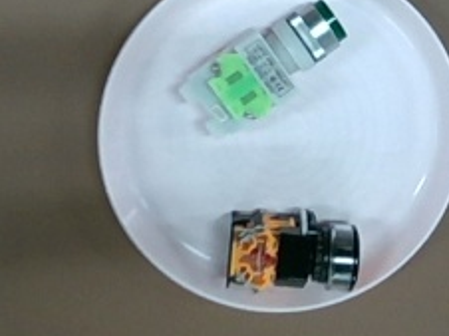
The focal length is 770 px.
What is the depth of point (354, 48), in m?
0.394
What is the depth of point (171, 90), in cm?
39.3
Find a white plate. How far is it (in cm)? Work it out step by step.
Position in the image: (364, 152)
Opposite edges: (152, 262), (410, 5)
Size in pixels = sqrt((410 - 152)^2 + (262 - 5)^2) = 364 px
Real size ≈ 18.4 cm
Distance = focal length * real size / size in pixels = 770 * 18.4 / 364 = 38.9 cm
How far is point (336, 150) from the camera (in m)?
0.405
